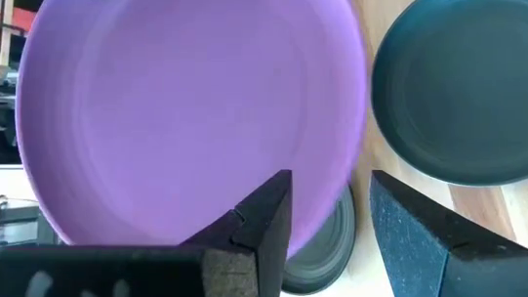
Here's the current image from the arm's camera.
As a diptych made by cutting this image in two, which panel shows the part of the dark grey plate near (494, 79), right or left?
right

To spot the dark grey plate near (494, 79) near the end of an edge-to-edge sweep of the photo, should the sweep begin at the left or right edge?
left

